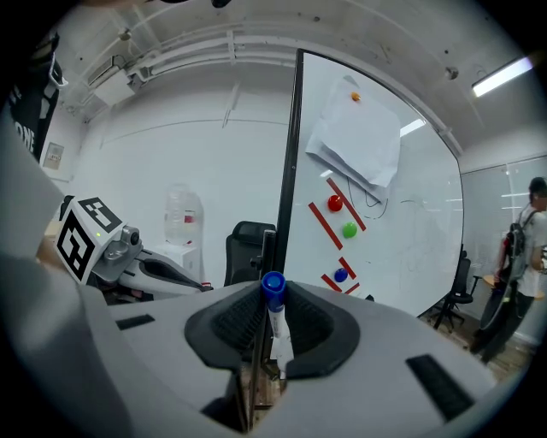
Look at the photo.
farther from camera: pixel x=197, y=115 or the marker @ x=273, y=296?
Pixel x=197, y=115.
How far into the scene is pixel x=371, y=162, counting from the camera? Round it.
Roughly 0.22 m.
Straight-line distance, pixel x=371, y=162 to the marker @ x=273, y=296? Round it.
Roughly 0.30 m.
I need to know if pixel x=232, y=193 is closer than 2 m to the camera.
Yes.
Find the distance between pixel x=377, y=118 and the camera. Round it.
Roughly 0.23 m.
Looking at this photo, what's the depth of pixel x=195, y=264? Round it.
Roughly 1.01 m.
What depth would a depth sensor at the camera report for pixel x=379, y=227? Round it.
Roughly 0.24 m.
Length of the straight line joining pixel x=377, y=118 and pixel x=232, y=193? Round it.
Roughly 1.13 m.
